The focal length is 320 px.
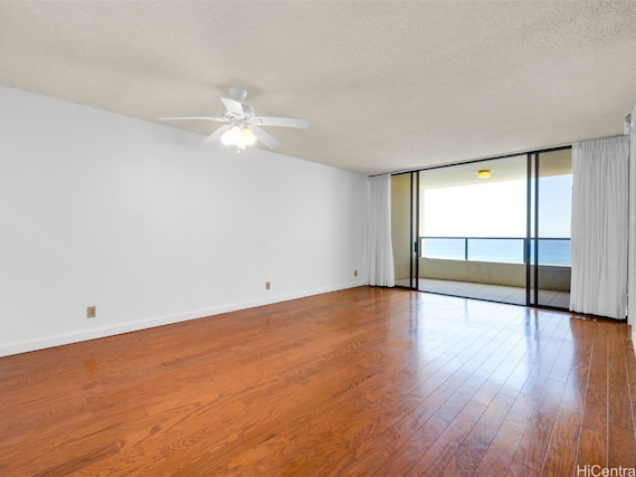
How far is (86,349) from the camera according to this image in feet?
9.85

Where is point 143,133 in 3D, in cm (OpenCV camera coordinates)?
(-199, -119, 364)

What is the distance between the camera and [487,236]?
7.31 metres

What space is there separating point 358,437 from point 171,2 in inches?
102

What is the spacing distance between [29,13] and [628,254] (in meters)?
5.97

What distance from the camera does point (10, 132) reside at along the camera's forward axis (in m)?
2.82

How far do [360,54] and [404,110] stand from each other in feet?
3.78

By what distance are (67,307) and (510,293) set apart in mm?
6687

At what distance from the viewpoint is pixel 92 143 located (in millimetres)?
3275

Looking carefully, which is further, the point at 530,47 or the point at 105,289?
the point at 105,289

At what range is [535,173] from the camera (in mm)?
4731

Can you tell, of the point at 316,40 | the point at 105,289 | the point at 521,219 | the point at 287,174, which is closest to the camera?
the point at 316,40

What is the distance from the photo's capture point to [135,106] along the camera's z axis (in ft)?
10.6

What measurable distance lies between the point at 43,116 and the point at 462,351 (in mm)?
4470

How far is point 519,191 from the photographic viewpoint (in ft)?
24.4

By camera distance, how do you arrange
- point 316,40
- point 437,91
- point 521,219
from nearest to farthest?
point 316,40 < point 437,91 < point 521,219

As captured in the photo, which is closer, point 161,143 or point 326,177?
point 161,143

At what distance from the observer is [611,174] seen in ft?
13.5

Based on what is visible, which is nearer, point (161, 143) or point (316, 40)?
point (316, 40)

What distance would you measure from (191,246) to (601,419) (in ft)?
13.2

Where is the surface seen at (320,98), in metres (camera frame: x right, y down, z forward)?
(0.02, -1.31, 3.04)

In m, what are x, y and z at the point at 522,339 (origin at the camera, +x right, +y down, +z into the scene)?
(2.09, 1.03, 3.36)

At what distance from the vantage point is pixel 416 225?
635 cm
